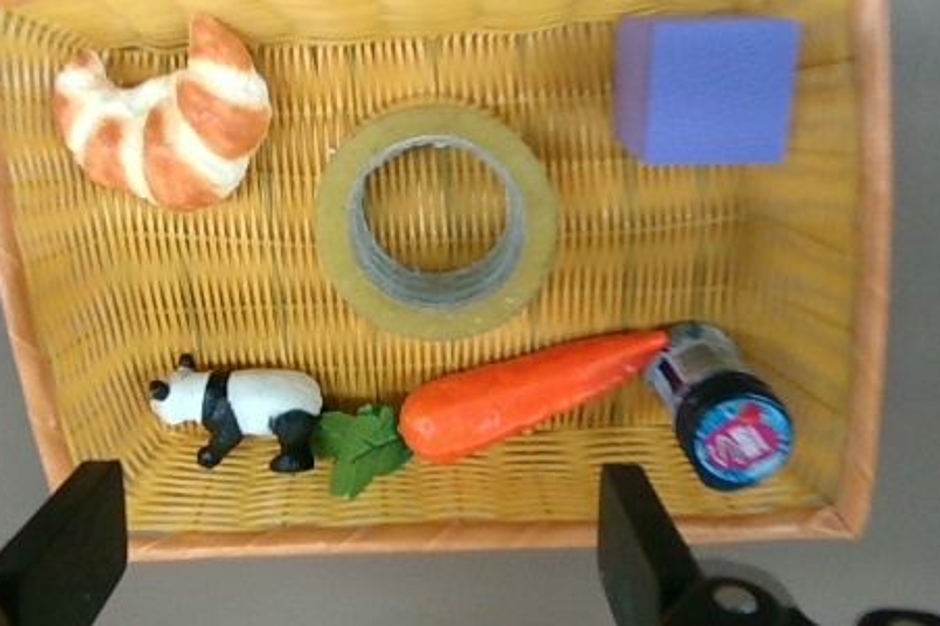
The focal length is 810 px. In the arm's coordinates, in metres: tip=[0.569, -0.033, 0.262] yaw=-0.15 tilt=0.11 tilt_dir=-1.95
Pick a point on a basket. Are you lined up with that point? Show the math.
Basket: at (772, 250)
Spot straight below the gripper: (403, 231)
Gap right in the image ≈ 0.185 m
Gap up in the image ≈ -0.011 m
Image right, in the arm's axes = (cos(yaw), sin(yaw)) = (cos(-0.15), sin(-0.15)) = (0.989, -0.149)
Image up, in the arm's axes = (-sin(yaw), cos(yaw)) = (0.149, 0.989)
Move = gap right × image right + gap up × image up = 0.185 × (0.989, -0.149) + (-0.011) × (0.149, 0.989) = (0.181, -0.038) m
Goal = tip + move = (0.569, -0.033) + (0.181, -0.038) = (0.750, -0.071) m
Distance to move = √(0.181² + (-0.038)²) = 0.185 m
Lined up (within 0.02 m)? 0.185 ≥ 0.02, so no
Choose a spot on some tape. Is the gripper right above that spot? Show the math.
Tape: at (416, 302)
Spot straight below the gripper: (403, 231)
Gap right in the image ≈ 0.007 m
Gap up in the image ≈ -0.024 m
Image right, in the arm's axes = (cos(yaw), sin(yaw)) = (cos(-0.15), sin(-0.15)) = (0.989, -0.149)
Image up, in the arm's axes = (-sin(yaw), cos(yaw)) = (0.149, 0.989)
Move = gap right × image right + gap up × image up = 0.007 × (0.989, -0.149) + (-0.024) × (0.149, 0.989) = (0.003, -0.025) m
Goal = tip + move = (0.569, -0.033) + (0.003, -0.025) = (0.572, -0.058) m
Distance to move = √(0.003² + (-0.025)²) = 0.025 m
Lined up (within 0.02 m)? 0.025 ≥ 0.02, so no
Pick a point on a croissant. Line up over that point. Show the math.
Croissant: at (171, 140)
Spot straight below the gripper: (403, 231)
Gap right in the image ≈ -0.101 m
Gap up in the image ≈ 0.054 m
Image right, in the arm's axes = (cos(yaw), sin(yaw)) = (cos(-0.15), sin(-0.15)) = (0.989, -0.149)
Image up, in the arm's axes = (-sin(yaw), cos(yaw)) = (0.149, 0.989)
Move = gap right × image right + gap up × image up = -0.101 × (0.989, -0.149) + 0.054 × (0.149, 0.989) = (-0.092, 0.068) m
Goal = tip + move = (0.569, -0.033) + (-0.092, 0.068) = (0.477, 0.035) m
Distance to move = √((-0.092)² + 0.068²) = 0.114 m
Lined up already (within 0.02 m)? 0.114 ≥ 0.02, so no
